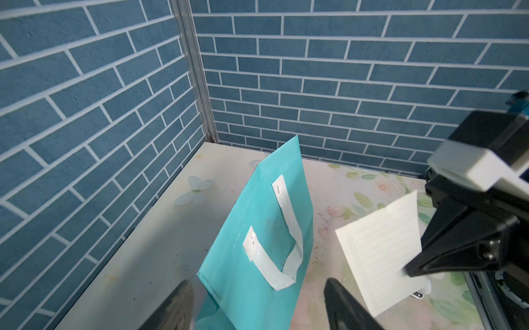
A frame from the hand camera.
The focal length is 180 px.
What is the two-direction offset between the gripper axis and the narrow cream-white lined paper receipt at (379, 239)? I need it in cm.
In the gripper's frame, pointing the fingers straight at the narrow cream-white lined paper receipt at (379, 239) calls for a shift of 10.8 centimeters right and 3.4 centimeters down.
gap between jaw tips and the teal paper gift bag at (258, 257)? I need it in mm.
Roughly 121 millimeters.
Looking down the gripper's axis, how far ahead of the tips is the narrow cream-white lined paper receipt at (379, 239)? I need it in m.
The narrow cream-white lined paper receipt at (379, 239): 0.062 meters.
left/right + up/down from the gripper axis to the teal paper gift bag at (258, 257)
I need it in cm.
The sideways and vertical offset from the gripper's axis to the teal paper gift bag at (258, 257) is 0.1 centimeters left and 8.4 centimeters down.
